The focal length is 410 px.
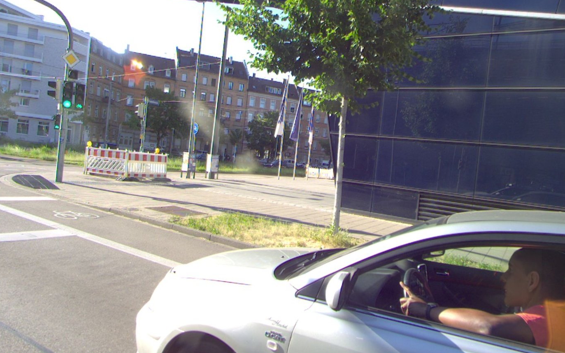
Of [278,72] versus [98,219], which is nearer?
[278,72]

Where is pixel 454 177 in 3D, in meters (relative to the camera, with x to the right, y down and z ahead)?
(4.51, 0.04, 10.51)

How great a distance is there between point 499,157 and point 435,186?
1.69 m

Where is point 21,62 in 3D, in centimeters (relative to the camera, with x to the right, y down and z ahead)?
(-4104, -1727, 6478)

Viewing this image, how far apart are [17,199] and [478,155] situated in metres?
11.1

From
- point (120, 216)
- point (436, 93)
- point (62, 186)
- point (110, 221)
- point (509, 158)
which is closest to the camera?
point (110, 221)

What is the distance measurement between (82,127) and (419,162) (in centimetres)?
7239

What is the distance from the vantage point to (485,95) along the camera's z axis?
10185 millimetres

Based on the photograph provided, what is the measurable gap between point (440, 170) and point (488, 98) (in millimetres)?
2110

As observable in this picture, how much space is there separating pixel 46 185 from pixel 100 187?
1.45 meters

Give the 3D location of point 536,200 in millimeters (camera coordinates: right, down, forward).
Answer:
(6057, 551, 9509)

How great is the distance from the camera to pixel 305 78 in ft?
23.7

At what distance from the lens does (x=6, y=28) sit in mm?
64821

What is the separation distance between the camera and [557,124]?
935 cm

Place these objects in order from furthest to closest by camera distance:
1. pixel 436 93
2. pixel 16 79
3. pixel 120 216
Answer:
pixel 16 79 → pixel 436 93 → pixel 120 216

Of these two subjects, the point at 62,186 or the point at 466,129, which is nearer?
the point at 466,129

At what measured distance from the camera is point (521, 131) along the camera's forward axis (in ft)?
31.8

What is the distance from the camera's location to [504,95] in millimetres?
9950

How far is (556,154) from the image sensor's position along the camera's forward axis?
30.5 ft

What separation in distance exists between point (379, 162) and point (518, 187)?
3.60 m

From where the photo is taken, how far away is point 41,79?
216ft

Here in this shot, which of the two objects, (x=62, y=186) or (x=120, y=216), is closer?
(x=120, y=216)

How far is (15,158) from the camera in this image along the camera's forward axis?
966 inches
